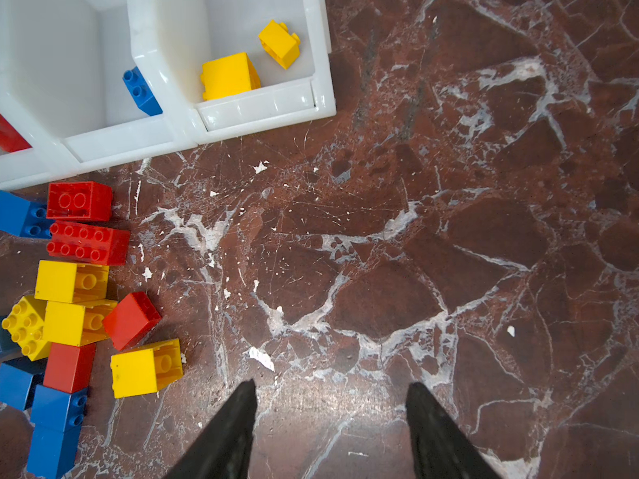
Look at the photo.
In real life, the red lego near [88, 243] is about 7.0 centimetres long.
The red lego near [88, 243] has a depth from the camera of 25.1 centimetres.
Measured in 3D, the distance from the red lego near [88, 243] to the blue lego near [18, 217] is 6.7 centimetres.
